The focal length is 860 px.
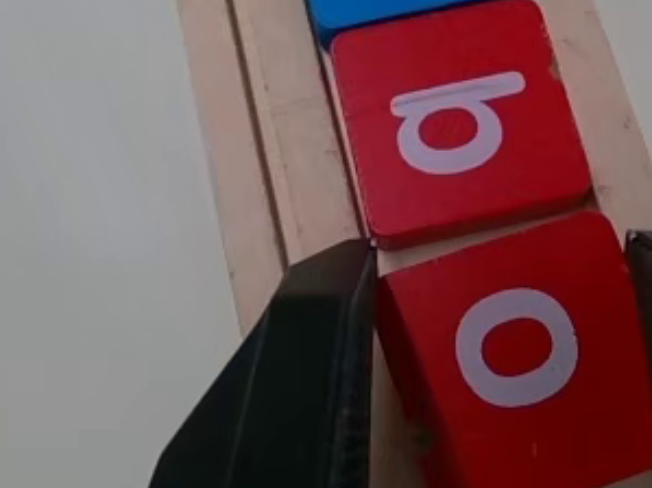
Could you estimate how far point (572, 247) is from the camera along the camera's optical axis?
4.24 inches

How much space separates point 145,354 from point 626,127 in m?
0.08

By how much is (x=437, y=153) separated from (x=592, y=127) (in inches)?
0.99

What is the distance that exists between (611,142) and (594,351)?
35mm

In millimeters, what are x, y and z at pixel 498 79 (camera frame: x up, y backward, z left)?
(23, -117, -24)

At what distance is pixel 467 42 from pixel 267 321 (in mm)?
59

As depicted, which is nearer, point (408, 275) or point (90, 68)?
point (408, 275)

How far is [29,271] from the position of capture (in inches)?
5.11

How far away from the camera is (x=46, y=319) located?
0.421 ft

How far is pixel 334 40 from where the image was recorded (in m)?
0.12

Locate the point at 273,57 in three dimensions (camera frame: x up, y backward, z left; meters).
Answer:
(0.028, -0.127, 0.008)

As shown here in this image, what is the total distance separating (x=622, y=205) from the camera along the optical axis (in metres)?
0.12

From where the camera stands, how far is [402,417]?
0.11 meters

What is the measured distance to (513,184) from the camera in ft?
0.38

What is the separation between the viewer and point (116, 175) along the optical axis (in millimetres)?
131

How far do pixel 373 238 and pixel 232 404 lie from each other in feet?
0.16

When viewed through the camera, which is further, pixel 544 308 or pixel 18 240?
pixel 18 240

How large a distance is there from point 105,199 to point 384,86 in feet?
0.15

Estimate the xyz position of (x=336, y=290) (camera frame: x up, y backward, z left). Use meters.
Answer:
(-0.004, -0.082, -0.001)

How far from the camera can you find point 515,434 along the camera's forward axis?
104 mm
